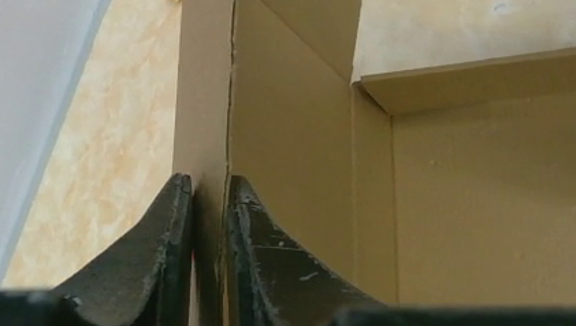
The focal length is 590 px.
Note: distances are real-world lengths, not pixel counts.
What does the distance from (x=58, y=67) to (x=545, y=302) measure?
1.476 ft

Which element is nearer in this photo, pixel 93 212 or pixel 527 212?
pixel 527 212

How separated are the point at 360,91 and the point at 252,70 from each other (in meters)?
0.149

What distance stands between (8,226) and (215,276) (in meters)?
0.496

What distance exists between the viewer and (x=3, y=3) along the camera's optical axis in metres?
0.490

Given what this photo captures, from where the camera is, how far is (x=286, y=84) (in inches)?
9.59

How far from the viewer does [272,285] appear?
0.084 m

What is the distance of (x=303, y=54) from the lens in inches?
10.07

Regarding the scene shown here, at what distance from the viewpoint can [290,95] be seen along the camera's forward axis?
0.812 feet

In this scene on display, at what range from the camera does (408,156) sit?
38.8 centimetres

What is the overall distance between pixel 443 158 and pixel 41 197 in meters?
0.363

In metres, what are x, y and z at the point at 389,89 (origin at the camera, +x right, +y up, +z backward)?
(0.059, 0.044, -0.364)

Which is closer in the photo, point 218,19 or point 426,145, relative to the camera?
point 218,19

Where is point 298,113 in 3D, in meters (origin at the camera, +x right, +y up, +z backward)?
(0.004, 0.022, -0.256)

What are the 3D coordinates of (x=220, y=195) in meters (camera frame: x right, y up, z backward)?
(-0.015, -0.007, -0.131)

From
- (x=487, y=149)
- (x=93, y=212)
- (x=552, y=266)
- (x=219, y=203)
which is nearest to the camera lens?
(x=219, y=203)

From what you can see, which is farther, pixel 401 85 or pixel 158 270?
pixel 401 85

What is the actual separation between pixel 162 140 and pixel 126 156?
0.129ft

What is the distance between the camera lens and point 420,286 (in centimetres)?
37.4

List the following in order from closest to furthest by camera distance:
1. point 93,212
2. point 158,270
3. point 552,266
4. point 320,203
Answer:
1. point 158,270
2. point 320,203
3. point 552,266
4. point 93,212

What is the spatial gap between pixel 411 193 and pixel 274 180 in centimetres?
17.1

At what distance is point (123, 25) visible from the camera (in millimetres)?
533

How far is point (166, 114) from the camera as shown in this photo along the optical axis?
49.0cm
